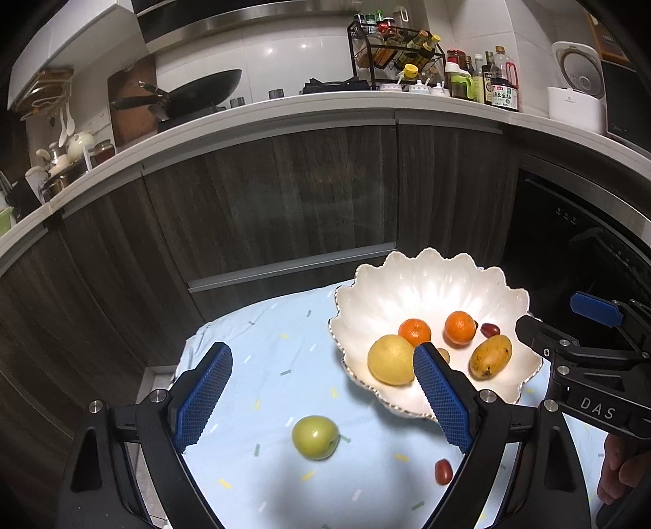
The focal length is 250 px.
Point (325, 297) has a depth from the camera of 427 mm.
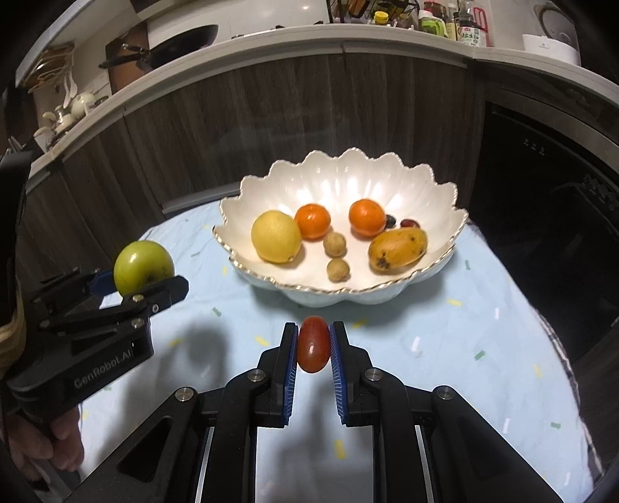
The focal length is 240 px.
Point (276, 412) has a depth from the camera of 62 mm.
